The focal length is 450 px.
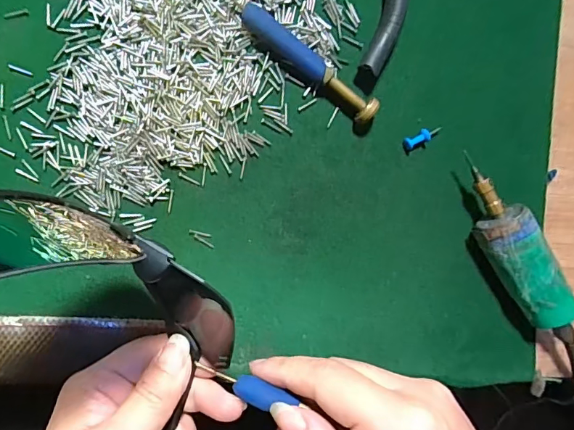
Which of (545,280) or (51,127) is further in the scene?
(545,280)

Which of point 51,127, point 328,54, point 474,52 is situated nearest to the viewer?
point 51,127

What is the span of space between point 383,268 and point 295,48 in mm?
130

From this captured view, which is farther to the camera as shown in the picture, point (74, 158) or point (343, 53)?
point (343, 53)

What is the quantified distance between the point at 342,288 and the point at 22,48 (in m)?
0.211

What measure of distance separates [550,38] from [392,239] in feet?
0.495

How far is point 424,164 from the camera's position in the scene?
0.885 feet

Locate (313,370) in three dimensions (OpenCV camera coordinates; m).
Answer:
(0.010, 0.065, 0.195)

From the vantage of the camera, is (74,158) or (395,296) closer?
(74,158)

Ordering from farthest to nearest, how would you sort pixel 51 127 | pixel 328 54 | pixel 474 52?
pixel 474 52 → pixel 328 54 → pixel 51 127

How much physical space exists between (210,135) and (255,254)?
0.069 metres

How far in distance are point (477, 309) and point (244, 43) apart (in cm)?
20.0

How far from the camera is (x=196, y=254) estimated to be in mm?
238

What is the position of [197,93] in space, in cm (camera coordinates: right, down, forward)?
(-4.7, -6.4, 23.3)

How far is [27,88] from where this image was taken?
21.4 cm

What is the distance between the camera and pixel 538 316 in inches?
10.47

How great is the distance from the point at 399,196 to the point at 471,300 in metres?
0.074

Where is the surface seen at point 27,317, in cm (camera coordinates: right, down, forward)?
(-13.1, 5.2, 21.4)

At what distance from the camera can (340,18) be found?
0.833ft

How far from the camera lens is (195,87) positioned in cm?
23.3

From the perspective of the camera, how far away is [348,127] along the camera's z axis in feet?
0.847

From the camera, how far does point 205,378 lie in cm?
21.4

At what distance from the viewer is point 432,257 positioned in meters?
0.272
